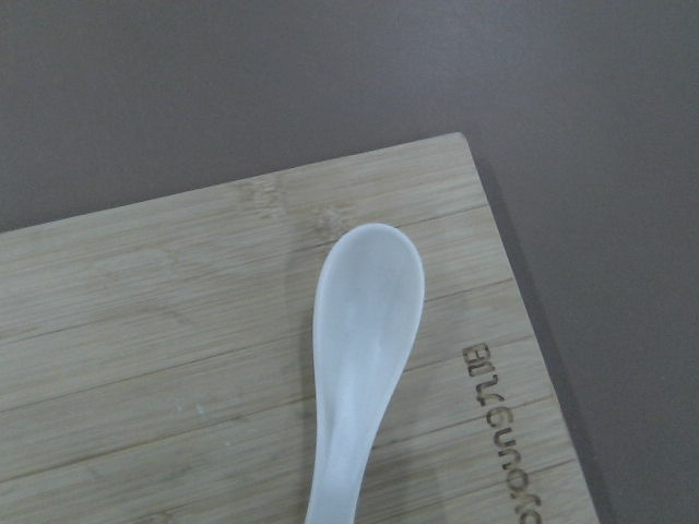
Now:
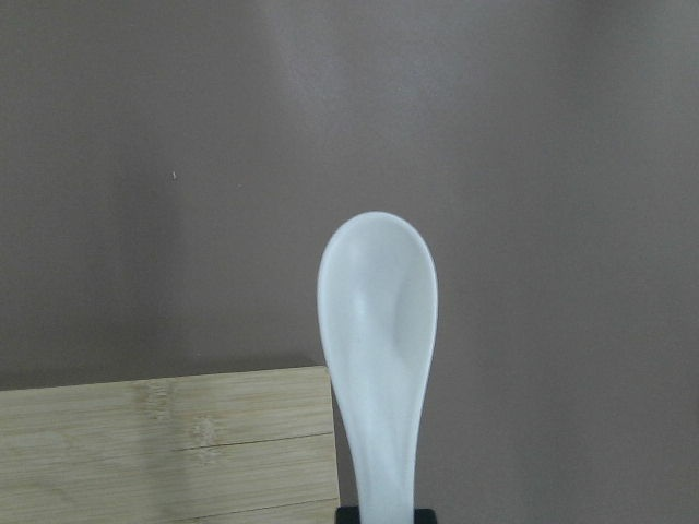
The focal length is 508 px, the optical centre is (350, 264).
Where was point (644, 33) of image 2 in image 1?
out of view
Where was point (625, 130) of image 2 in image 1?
out of view
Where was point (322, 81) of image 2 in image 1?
out of view
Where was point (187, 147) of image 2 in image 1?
out of view
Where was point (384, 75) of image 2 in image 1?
out of view
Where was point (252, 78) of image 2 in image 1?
out of view
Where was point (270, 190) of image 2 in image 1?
out of view
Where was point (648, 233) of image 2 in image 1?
out of view
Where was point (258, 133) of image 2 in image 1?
out of view
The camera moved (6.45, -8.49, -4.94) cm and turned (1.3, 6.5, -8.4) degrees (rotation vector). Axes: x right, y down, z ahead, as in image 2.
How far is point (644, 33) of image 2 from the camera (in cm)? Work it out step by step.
Same point in image 1: out of view, so can't triangulate
Depth by eye ≈ 38.6 cm
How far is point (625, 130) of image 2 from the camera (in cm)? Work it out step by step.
Same point in image 1: out of view, so can't triangulate
Depth by eye ≈ 36.0 cm
